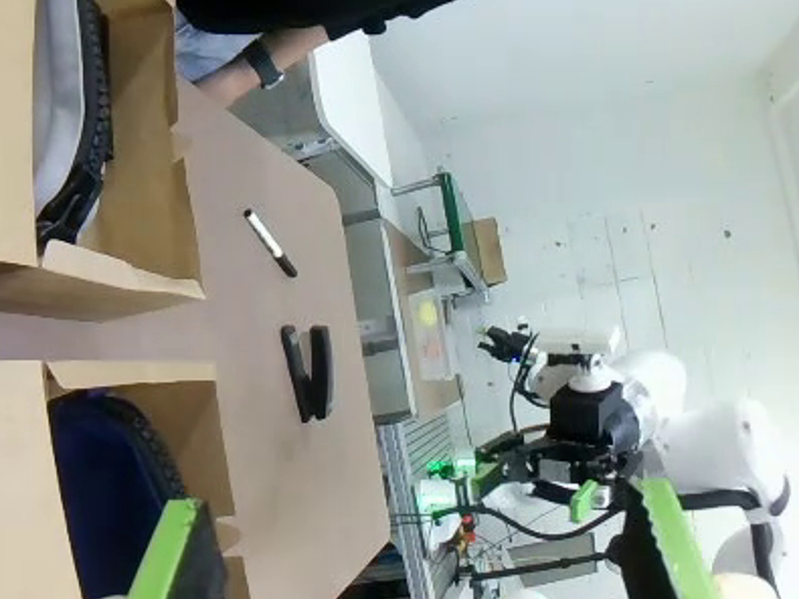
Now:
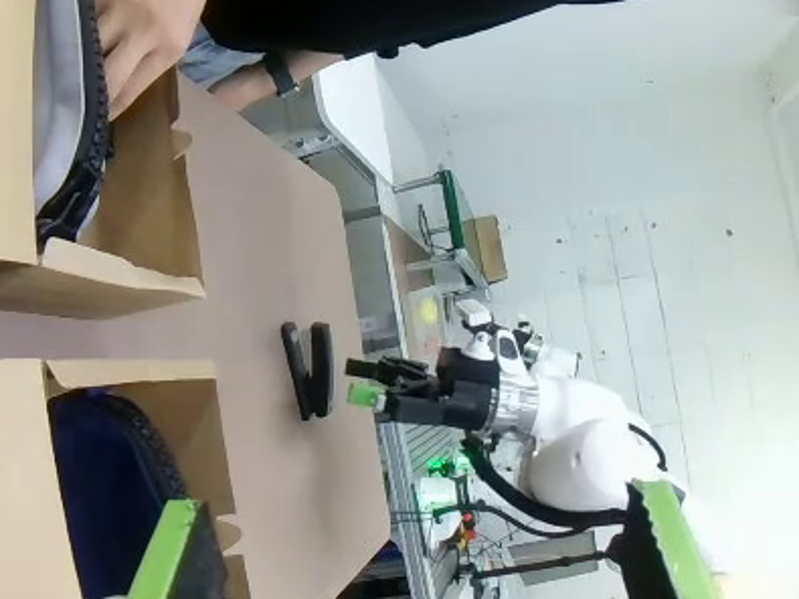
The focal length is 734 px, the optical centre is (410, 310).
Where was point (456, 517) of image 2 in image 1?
[455, 519]
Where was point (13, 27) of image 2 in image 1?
[13, 30]
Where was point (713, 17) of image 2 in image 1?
[711, 19]
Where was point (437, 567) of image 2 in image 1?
[437, 569]
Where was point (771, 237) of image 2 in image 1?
[770, 239]
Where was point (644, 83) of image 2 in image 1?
[642, 85]
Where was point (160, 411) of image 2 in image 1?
[160, 413]
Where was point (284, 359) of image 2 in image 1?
[283, 361]
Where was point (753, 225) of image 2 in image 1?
[752, 227]
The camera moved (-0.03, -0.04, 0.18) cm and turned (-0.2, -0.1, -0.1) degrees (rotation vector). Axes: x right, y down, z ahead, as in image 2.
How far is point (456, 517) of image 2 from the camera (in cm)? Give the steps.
Match in image 1: (455, 519)
Lens distortion: small
Without the rotation = (455, 519) rotated by (0.2, 0.1, 0.1) degrees = (456, 516)
Disparity in y = 516 - 517 = -1 px, too small to triangulate
Depth by eye ≈ 227.9 cm
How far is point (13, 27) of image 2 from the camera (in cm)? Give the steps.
Match in image 1: (13, 30)
Lens distortion: too large to triangulate
Depth by eye ≈ 30.7 cm
